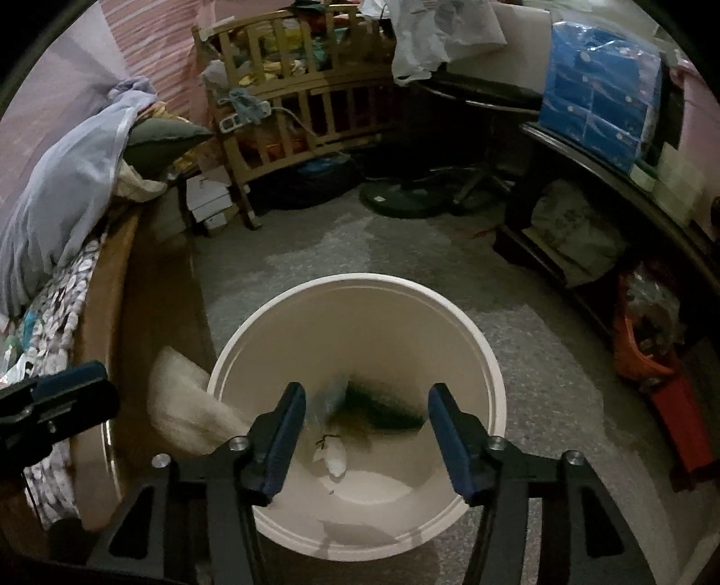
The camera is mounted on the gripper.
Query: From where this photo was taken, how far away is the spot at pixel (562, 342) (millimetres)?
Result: 599 millimeters
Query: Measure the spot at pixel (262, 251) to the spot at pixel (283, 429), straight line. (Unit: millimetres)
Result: 916 millimeters
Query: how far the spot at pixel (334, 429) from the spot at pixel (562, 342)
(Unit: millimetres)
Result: 618 millimeters
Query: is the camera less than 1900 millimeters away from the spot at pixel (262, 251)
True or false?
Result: true
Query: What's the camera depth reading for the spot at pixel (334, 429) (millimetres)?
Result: 420 millimeters
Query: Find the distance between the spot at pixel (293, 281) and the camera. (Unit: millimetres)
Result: 807 millimeters
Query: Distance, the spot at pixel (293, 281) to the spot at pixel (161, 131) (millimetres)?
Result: 568 millimeters
